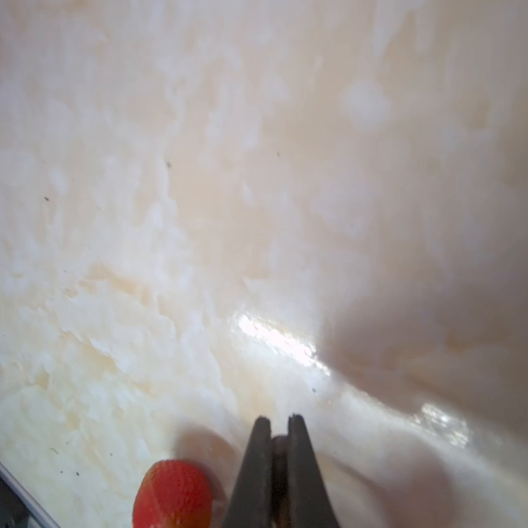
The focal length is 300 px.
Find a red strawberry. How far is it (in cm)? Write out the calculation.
Pixel: (174, 492)
Edges: (137, 494), (210, 494)
Size in pixels = 210 - 137 = 73 px
True size ≈ 3.6 cm
Distance = focal length * true size / size in pixels = 300 * 3.6 / 73 = 14.8 cm
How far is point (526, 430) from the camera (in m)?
0.095
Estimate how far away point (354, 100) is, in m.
0.102
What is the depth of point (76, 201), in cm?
17.0
